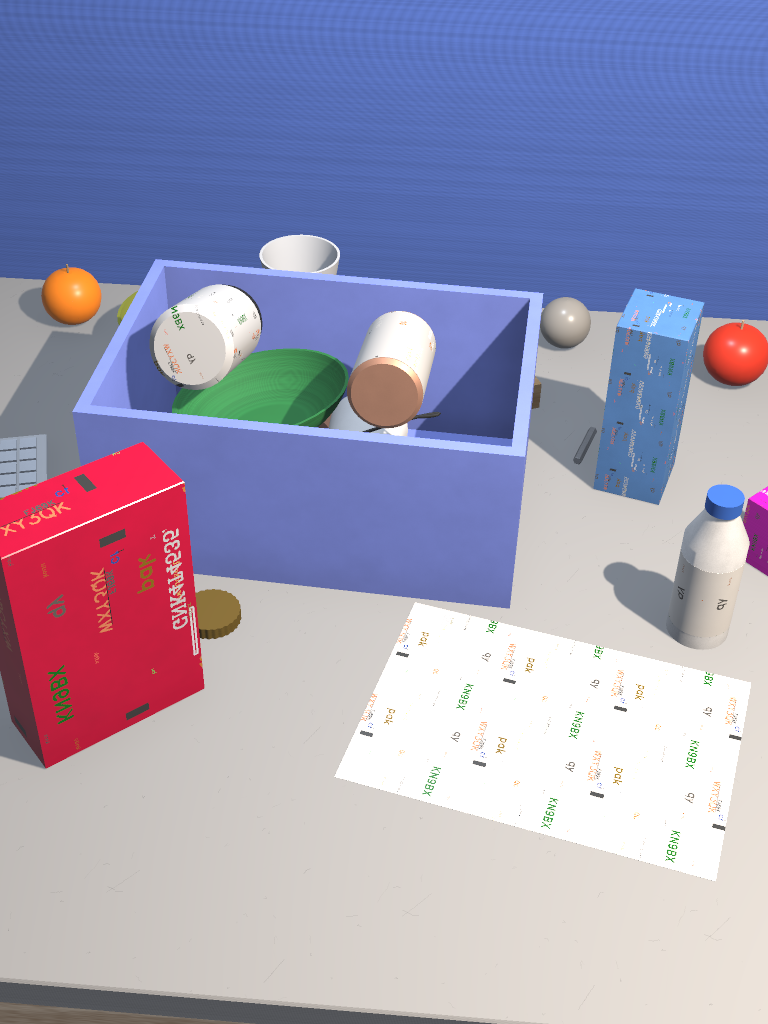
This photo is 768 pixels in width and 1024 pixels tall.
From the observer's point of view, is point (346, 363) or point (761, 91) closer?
point (346, 363)

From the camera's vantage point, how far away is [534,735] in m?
1.13

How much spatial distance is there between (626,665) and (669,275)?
2.837 ft

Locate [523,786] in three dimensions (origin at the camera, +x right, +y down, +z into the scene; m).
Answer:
(0.109, 0.214, 1.087)

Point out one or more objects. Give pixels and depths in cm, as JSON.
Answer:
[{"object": "jar", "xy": [205, 336], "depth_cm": 121.9}]

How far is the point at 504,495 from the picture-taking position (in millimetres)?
1162

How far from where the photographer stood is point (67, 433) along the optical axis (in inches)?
56.38

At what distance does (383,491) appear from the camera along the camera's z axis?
3.864 feet

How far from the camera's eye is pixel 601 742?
1.12 meters

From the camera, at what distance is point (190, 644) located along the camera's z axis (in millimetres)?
1121

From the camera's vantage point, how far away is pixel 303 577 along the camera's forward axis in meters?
1.25

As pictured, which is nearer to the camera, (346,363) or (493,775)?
(493,775)

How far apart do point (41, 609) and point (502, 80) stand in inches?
41.05

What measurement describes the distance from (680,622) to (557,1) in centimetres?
85.9

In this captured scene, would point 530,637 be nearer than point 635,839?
No

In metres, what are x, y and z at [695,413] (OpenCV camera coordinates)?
(0.329, -0.104, 1.476)

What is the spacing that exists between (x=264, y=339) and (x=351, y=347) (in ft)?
0.29

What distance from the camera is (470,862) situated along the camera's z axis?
40.64 inches
